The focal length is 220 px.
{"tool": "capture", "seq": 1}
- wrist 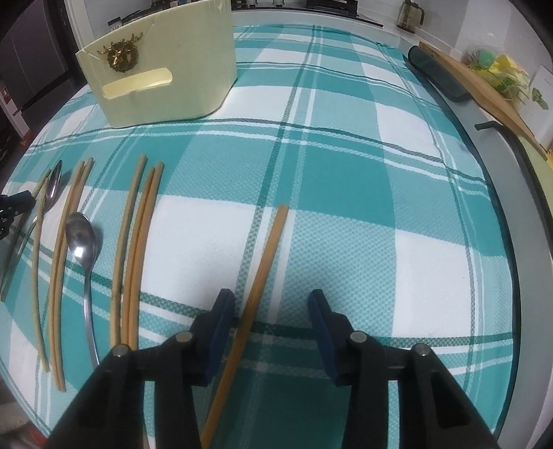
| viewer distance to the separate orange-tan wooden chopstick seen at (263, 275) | 0.126 m |
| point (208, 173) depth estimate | 0.163 m |
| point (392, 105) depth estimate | 0.225 m |
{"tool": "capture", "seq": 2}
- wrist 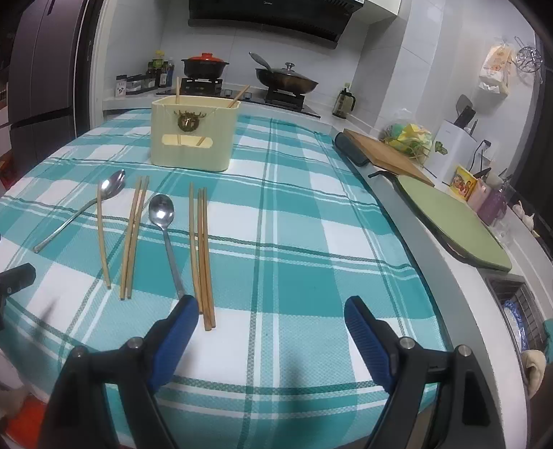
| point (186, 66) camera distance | 0.814 m |
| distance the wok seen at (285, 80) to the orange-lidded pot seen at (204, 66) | 0.392 m |
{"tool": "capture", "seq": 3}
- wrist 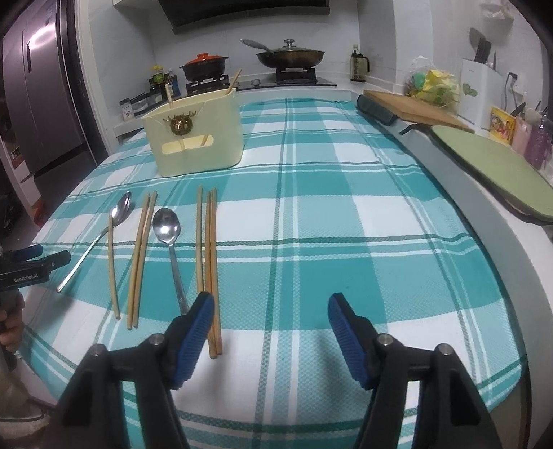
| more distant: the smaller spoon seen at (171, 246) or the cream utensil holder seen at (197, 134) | The cream utensil holder |
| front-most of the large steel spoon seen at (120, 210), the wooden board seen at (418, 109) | The large steel spoon |
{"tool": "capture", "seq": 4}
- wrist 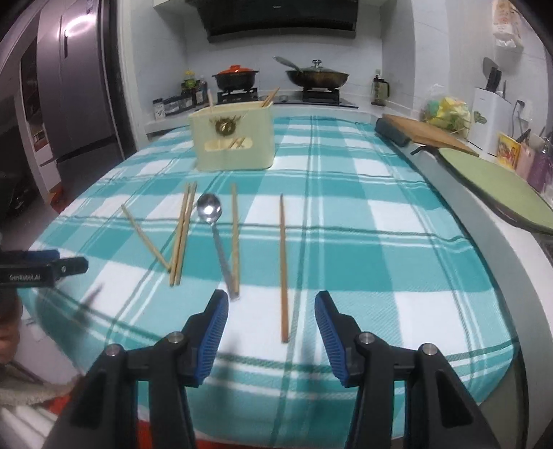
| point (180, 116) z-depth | 0.875 m |
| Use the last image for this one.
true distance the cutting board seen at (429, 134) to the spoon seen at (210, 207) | 0.533 m |
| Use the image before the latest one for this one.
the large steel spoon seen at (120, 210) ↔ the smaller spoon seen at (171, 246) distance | 0.137 m |
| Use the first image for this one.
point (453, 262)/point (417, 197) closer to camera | Point (453, 262) |
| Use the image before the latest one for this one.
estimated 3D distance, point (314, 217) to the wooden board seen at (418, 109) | 0.421 m |
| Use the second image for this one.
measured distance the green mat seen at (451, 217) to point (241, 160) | 0.459 m |
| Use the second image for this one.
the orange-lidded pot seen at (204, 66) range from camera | 0.810 m |
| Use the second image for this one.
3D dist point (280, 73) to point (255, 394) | 1.041 m |
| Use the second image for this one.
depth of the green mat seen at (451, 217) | 0.347 m |
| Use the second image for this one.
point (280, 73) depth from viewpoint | 0.808 m |
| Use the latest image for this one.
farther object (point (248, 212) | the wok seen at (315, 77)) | The wok seen at (315, 77) |
